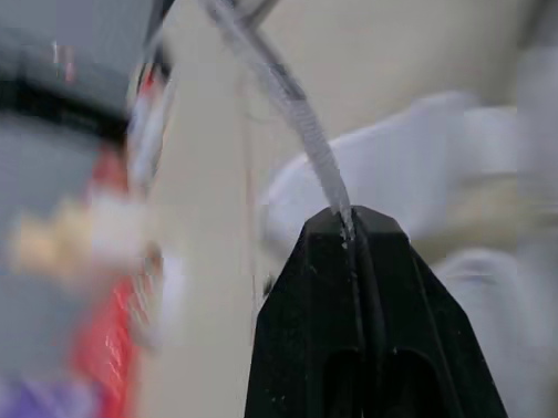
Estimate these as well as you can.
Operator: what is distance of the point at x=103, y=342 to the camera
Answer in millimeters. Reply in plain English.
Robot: From where the picture was taken, the point at x=103, y=342 is about 473 millimeters away.
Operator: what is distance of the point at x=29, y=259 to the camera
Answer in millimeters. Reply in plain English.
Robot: From where the picture was taken, the point at x=29, y=259 is about 462 millimeters away.
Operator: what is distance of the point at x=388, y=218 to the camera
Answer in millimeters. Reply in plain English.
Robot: From where the picture was taken, the point at x=388, y=218 is about 83 millimeters away.
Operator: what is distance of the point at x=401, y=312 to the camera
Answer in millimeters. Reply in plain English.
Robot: From where the picture was taken, the point at x=401, y=312 is about 63 millimeters away.
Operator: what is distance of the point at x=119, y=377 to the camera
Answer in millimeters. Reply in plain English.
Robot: From where the picture was taken, the point at x=119, y=377 is about 410 millimeters away.
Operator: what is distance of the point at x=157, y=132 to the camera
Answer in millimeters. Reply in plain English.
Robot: From where the picture was taken, the point at x=157, y=132 is about 520 millimeters away.
